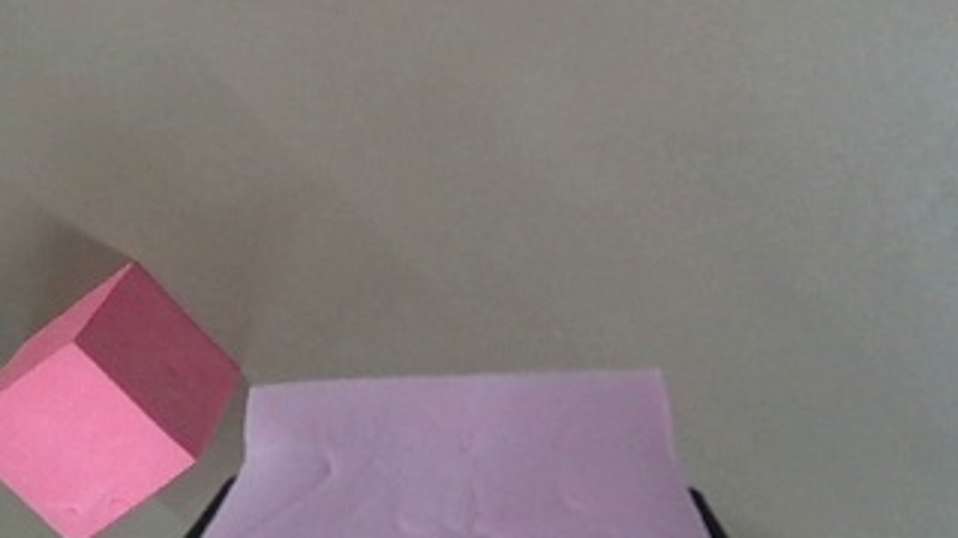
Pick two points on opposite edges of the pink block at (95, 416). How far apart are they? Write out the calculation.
Actual size ≈ 8.1 cm
Edges: (20, 492), (192, 320)
Size in the image = √((192 - 20)² + (492 - 320)²) = 243 px
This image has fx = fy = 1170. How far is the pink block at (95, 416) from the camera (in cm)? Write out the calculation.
Distance = focal length × actual size / size in the image = 1170 × 8.1 / 243 = 39.0 cm
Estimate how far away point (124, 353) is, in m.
0.395
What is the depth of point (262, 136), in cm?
41.6
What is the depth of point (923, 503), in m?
0.457
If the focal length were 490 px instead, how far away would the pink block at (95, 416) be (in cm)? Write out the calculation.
Distance = focal length × actual size / size in the image = 490 × 8.1 / 243 = 16.3 cm
